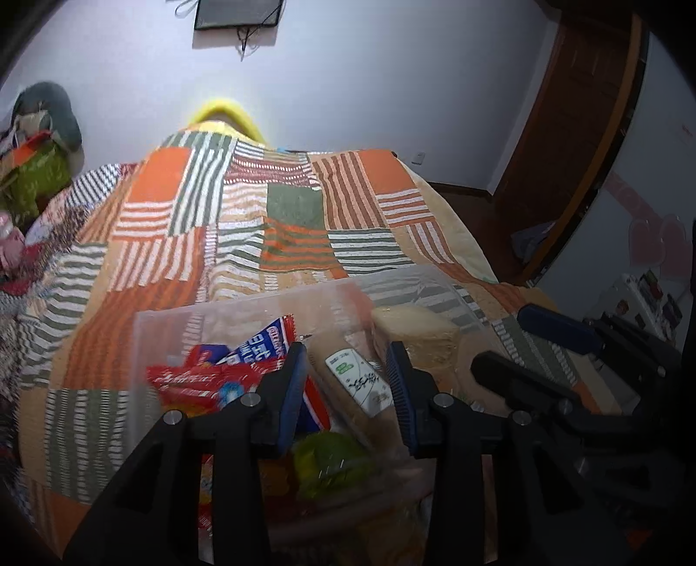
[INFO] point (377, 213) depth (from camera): 0.52 m.
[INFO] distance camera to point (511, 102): 1.44 m.
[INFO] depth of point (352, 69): 1.10 m.
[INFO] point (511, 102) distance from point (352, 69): 1.32 m.
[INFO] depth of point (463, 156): 1.77 m.
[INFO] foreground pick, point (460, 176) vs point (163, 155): Point (163, 155).
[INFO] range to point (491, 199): 2.06 m.
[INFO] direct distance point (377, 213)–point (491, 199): 2.04 m.
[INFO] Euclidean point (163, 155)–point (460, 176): 2.05 m.
